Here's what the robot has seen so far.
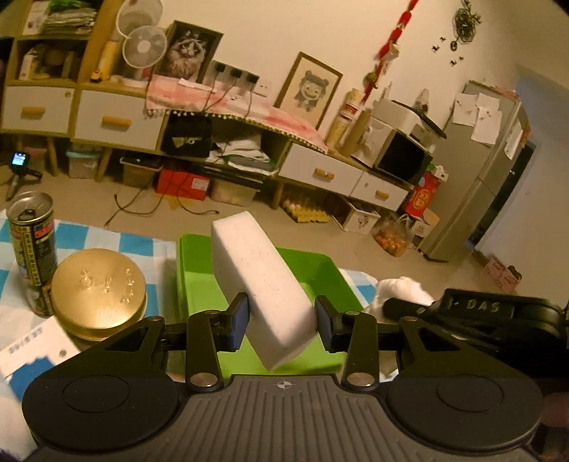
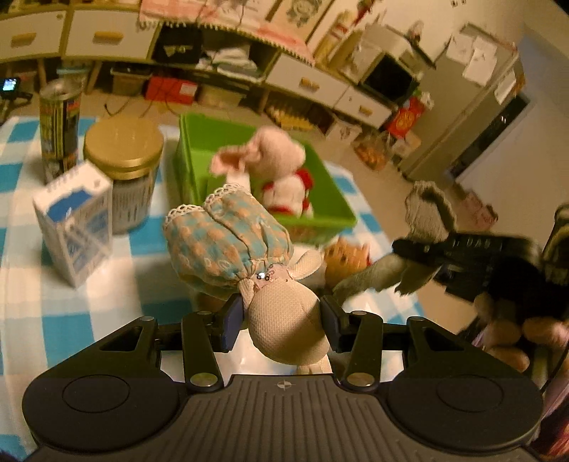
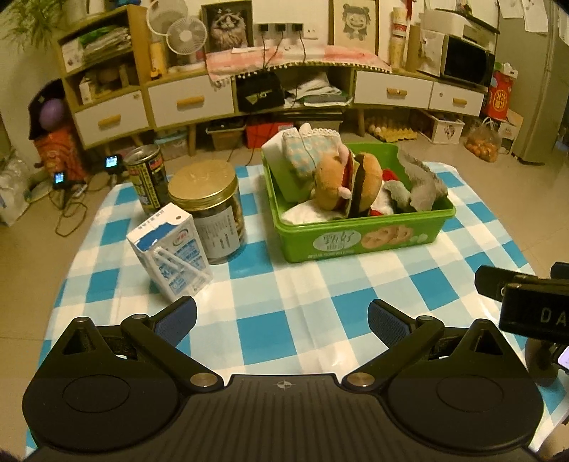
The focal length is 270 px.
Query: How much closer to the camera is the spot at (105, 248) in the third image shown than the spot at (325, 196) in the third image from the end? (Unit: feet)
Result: 4.5 ft
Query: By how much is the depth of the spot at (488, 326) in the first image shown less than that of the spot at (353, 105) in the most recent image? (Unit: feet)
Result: 3.3 ft
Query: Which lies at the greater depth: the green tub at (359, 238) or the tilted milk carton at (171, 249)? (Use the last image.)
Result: the green tub
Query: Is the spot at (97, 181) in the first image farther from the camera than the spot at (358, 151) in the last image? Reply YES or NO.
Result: YES
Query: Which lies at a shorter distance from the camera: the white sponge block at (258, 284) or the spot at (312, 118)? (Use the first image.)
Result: the white sponge block at (258, 284)
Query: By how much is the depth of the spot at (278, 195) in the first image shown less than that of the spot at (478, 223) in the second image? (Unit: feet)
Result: 4.7 ft
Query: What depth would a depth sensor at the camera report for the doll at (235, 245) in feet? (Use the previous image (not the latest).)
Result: 0.5 ft
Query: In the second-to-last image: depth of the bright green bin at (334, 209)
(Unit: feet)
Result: 1.4 ft
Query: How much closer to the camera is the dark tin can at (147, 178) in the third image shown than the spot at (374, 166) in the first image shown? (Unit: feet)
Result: 3.4 ft
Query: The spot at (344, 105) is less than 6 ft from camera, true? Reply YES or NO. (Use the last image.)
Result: YES
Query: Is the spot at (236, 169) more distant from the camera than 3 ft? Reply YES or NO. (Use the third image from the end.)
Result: YES
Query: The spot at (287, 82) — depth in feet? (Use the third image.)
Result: 3.6 ft
